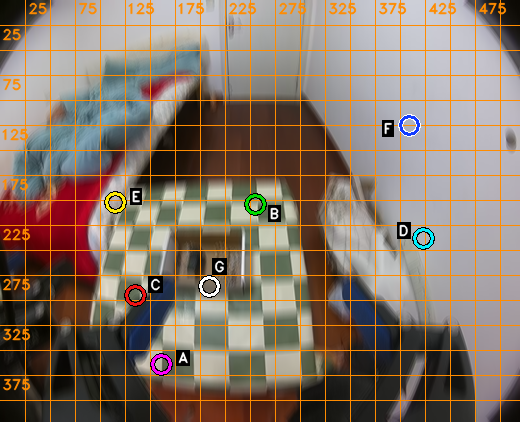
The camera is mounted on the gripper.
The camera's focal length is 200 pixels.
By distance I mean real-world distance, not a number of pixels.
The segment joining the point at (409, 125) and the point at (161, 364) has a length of 117.9 cm.
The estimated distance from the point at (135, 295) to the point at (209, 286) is 21.0 cm.
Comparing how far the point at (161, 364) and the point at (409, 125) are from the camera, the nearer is the point at (161, 364).
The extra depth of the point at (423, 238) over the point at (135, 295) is 19.6 cm.
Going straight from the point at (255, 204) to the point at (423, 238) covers 68.6 cm.
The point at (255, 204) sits 58.5 cm from the camera.
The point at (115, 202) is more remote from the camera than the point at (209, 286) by 19.2 cm.
